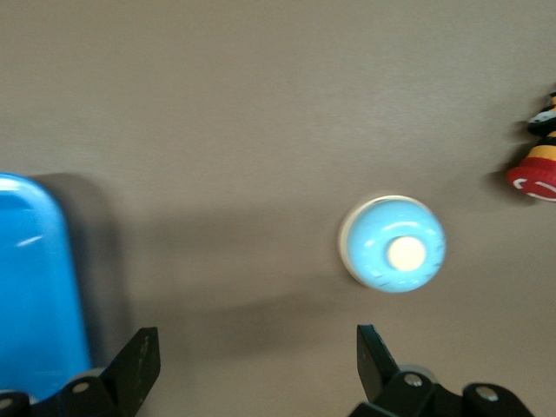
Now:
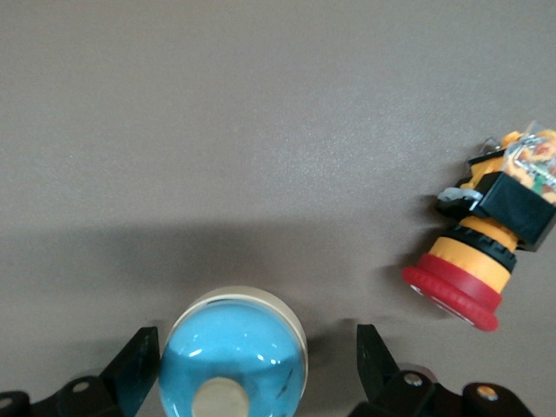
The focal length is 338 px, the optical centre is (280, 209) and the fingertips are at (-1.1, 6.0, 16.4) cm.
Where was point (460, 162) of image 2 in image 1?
[542, 95]
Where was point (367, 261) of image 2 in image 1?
[478, 170]
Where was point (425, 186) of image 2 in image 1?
[517, 115]
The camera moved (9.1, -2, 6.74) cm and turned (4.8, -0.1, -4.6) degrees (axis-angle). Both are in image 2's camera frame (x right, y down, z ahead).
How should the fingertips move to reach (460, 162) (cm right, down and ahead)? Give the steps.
Match in image 1: (542, 95)
Lens distortion: small
Corrected for the turn = (542, 95) rotated by (-4.8, 0.1, 4.6) degrees = (544, 146)
Shift in x = 544 − 460 = 84 px
Pixels from centre = 544 − 280 = 264 px
Depth = (focal length × move right − pixels from centre × move ahead) / shift = (338 × 9.1 − 264 × 6.74) / 84 = (3075.8 − 1779.36) / 84 = 1296.44 / 84 = 15.4 cm
Right of the camera = (x − centre x) × depth / focal length = (460 − 280) × 15.4 / 338 = 8.2 cm
Down from the camera = (y − centre y) × depth / focal length = (162 − 209) × 15.4 / 338 = -2.1 cm
Offset = (right, down, depth) − fingertips = (8.2, -2.1, 15.4) − (-1.1, 6.0, 16.4) = (9.3, -8.1, -1.0) cm
Between the fingers? no
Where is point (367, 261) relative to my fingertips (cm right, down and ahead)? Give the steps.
Match in image 1: (478, 170)
Lens distortion: small
Corrected for the turn = (478, 170) rotated by (-4.8, 0.1, 4.6) degrees = (479, 214)
Shift in x = 479 − 367 = 112 px
Pixels from centre = 479 − 280 = 199 px
Depth = (focal length × move right − pixels from centre × move ahead) / shift = (338 × 9.1 − 199 × 6.74) / 112 = (3075.8 − 1341.26) / 112 = 1734.54 / 112 = 15.5 cm
Right of the camera = (x − centre x) × depth / focal length = (367 − 280) × 15.5 / 338 = 4.0 cm
Down from the camera = (y − centre y) × depth / focal length = (261 − 209) × 15.5 / 338 = 2.4 cm
Offset = (right, down, depth) − fingertips = (4.0, 2.4, 15.5) − (-1.1, 6.0, 16.4) = (5.1, -3.6, -0.9) cm
Between the fingers? no
